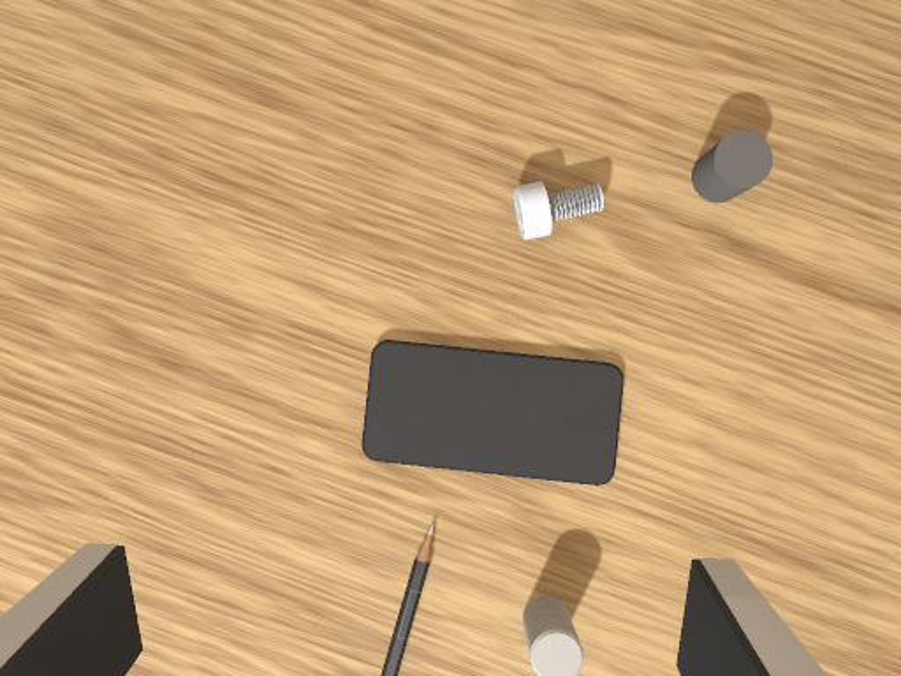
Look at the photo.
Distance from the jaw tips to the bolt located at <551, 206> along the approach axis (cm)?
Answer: ~23.9 centimeters.
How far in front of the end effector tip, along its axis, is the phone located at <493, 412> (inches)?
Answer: ~8.5 inches.
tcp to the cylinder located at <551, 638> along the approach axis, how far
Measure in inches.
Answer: ~6.0 inches.
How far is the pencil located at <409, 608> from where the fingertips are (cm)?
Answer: ~24.6 centimeters.
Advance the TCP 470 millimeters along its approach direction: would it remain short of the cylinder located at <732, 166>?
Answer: No.
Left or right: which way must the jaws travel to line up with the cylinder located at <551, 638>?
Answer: Right.
